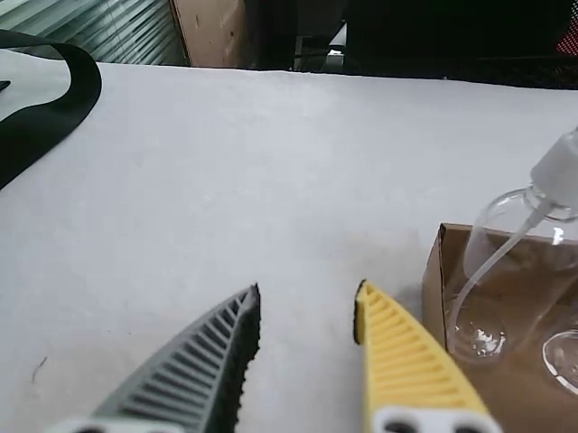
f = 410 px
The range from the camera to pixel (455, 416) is 8 cm.
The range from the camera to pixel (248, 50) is 143 cm.
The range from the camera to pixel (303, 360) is 24 cm.
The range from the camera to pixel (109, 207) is 33 cm.
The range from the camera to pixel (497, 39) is 54 cm.
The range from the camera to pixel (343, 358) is 24 cm.
